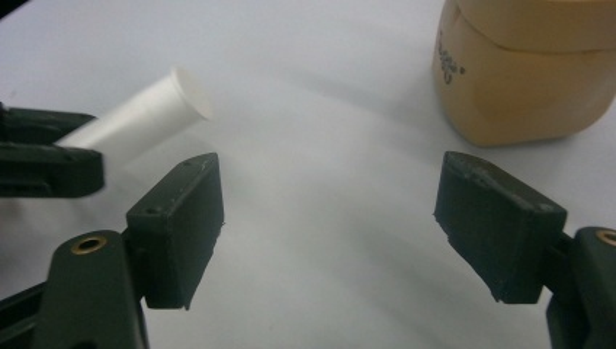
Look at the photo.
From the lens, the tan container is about four inches away.
